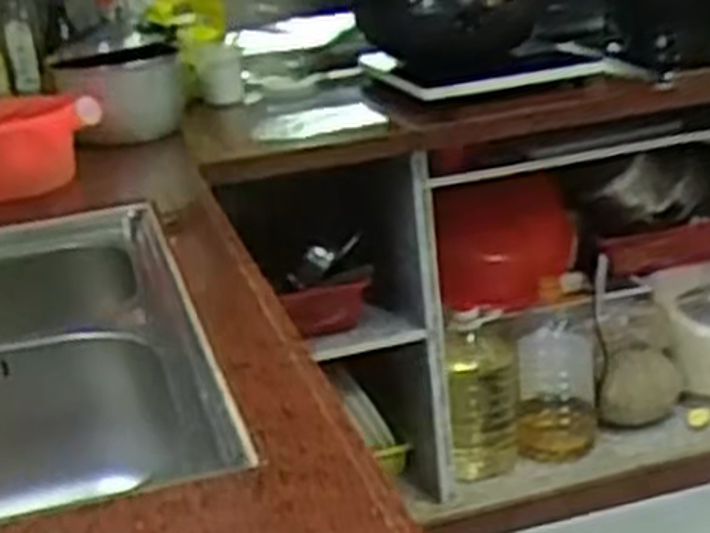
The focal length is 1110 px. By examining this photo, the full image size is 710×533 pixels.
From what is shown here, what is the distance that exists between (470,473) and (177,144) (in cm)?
90.7

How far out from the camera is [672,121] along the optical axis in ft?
6.694

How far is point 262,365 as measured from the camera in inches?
37.55

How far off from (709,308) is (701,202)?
0.242 m

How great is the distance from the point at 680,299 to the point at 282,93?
1.010 m

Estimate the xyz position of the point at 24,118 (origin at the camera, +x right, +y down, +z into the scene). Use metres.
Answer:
(-0.442, -0.197, 1.501)

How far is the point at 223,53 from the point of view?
2.092 metres

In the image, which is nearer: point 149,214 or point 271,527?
point 271,527

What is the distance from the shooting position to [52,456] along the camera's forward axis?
117.1cm

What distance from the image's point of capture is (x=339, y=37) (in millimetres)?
2450

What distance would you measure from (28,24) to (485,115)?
0.809m

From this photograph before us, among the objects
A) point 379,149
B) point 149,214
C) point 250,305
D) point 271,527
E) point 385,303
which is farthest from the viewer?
point 385,303

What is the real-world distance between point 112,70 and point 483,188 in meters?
0.696

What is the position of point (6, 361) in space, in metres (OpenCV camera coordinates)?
(-0.352, 0.096, 1.120)

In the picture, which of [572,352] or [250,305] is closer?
[250,305]

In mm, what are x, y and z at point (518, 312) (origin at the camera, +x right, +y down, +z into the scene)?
(336, 95, 2281)

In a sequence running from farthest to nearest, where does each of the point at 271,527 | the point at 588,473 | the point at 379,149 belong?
the point at 588,473 → the point at 379,149 → the point at 271,527

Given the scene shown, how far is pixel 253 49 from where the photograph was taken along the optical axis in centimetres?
233.4

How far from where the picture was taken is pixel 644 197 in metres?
2.484

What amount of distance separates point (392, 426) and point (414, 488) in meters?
0.158

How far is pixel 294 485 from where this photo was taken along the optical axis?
75.6 cm

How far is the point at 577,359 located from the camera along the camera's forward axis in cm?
236.2

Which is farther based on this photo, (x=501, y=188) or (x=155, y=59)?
(x=501, y=188)
